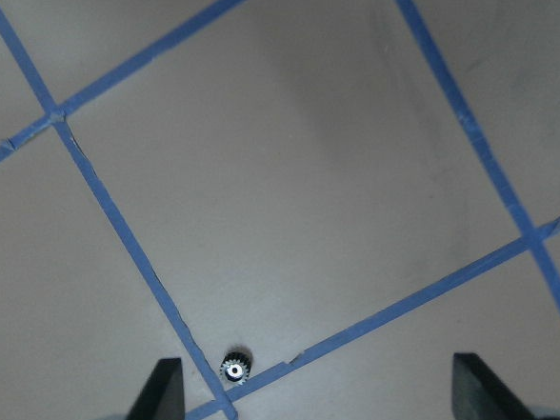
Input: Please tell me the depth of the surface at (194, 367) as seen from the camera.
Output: It's roughly 0.331 metres from the lens.
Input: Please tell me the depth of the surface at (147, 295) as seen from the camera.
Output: It's roughly 0.326 metres from the lens.
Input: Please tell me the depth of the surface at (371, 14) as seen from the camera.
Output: It's roughly 0.288 metres from the lens.
